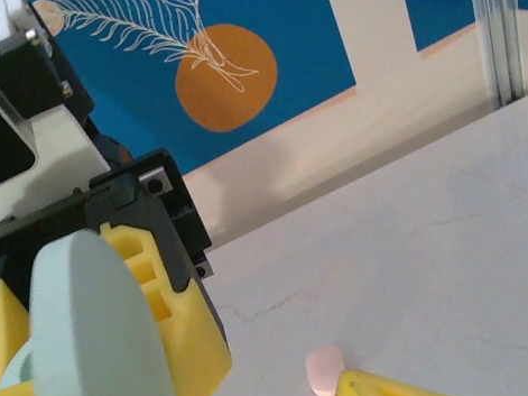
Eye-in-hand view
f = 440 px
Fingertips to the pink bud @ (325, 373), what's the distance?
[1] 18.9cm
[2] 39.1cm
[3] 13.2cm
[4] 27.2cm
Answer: 2
